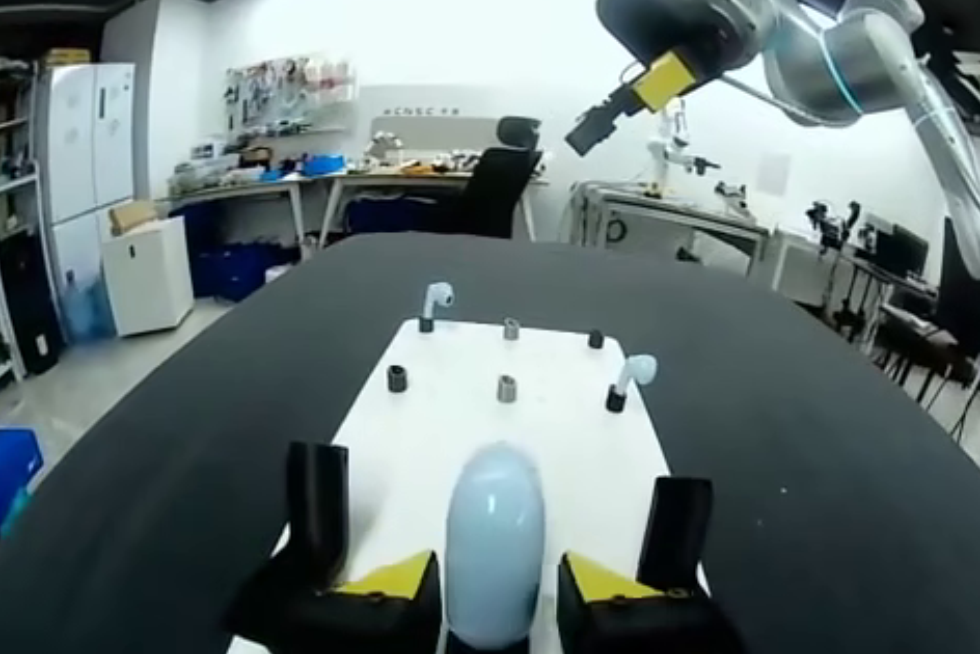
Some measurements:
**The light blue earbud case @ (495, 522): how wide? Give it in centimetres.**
about 2.2 cm

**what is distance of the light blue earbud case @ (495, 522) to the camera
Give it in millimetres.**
about 89 mm

